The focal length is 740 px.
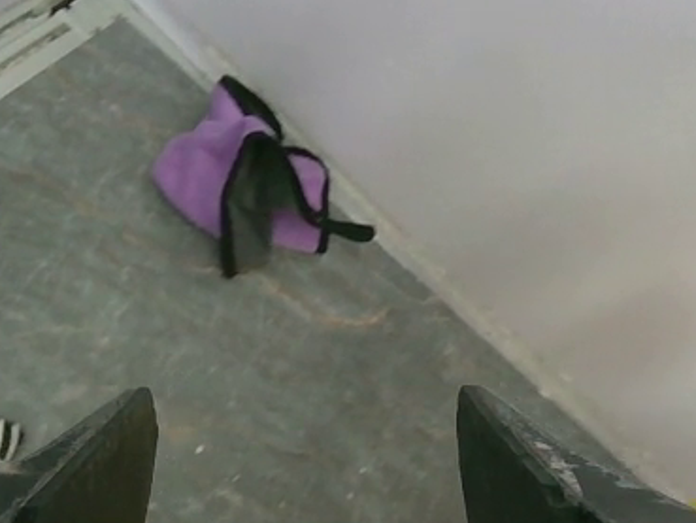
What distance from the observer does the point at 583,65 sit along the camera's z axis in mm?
516

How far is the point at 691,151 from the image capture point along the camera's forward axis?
0.516 metres

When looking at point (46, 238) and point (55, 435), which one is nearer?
point (55, 435)

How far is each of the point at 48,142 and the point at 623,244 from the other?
449 mm

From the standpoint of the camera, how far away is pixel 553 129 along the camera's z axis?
0.554 m

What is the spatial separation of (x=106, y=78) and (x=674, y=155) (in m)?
0.441

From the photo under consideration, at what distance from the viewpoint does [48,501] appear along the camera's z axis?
0.086 metres

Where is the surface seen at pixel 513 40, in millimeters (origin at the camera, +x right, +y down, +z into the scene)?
(116, -154, 530)

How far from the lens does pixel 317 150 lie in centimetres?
67.1

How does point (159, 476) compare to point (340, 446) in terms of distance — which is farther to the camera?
point (340, 446)

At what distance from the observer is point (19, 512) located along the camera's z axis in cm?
8.2

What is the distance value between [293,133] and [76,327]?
0.898ft

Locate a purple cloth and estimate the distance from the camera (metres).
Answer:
[210, 168], 0.552 metres

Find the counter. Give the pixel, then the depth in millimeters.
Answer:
(266, 518), 509 millimeters

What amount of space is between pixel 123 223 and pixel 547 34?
0.333 meters

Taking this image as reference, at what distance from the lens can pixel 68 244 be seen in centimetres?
52.5

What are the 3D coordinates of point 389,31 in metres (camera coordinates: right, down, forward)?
(0.031, -0.174, 0.572)

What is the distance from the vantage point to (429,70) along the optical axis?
57.4 cm

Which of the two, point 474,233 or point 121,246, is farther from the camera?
point 474,233
